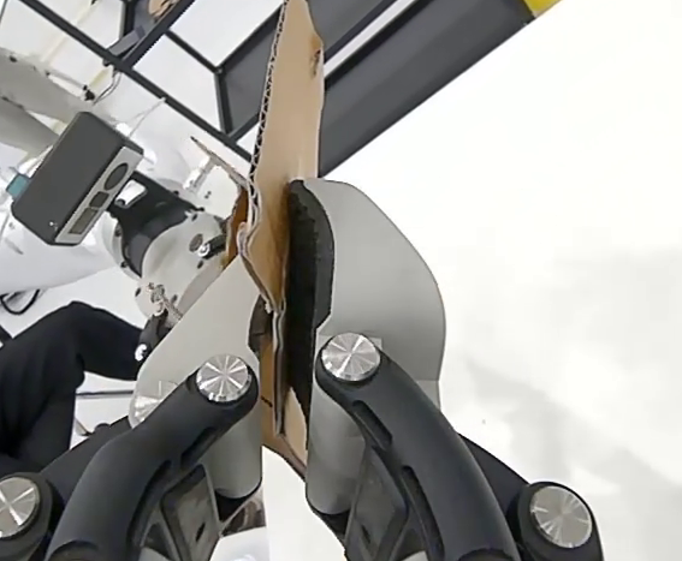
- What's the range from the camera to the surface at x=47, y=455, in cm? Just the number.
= 114.2
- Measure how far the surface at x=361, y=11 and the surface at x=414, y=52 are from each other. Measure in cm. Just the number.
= 24.1
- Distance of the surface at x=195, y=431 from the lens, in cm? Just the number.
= 8.2
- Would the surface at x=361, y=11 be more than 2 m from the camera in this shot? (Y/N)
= N
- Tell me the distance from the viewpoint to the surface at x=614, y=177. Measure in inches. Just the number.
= 16.7
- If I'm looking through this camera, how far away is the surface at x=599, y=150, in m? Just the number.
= 0.438
